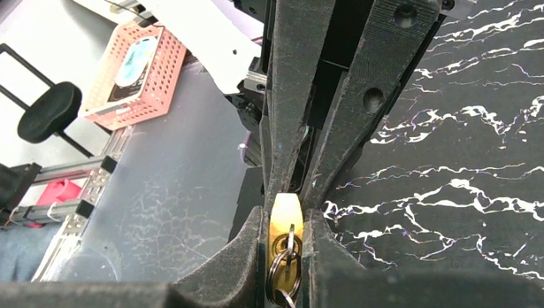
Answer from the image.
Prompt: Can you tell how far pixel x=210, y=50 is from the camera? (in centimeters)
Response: 46.5 cm

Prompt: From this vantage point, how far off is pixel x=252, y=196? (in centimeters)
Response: 58.0 cm

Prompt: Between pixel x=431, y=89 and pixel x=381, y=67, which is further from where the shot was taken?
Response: Pixel x=431, y=89

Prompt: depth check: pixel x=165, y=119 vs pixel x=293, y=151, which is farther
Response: Pixel x=165, y=119

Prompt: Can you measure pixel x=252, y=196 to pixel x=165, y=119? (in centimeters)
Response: 36.8 cm

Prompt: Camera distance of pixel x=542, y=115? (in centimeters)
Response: 40.7 cm

